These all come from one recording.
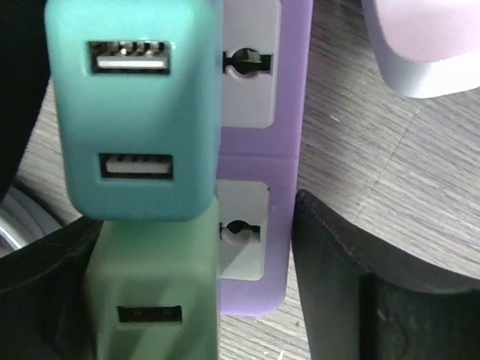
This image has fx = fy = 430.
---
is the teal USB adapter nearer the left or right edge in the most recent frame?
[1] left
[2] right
[1]
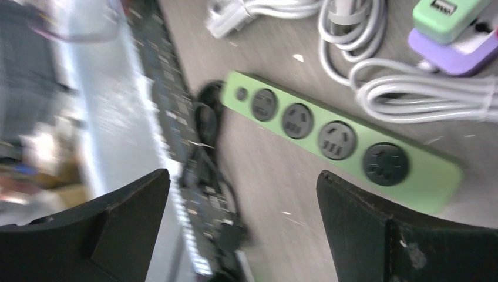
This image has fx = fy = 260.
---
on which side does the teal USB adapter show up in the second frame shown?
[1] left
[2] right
[2]
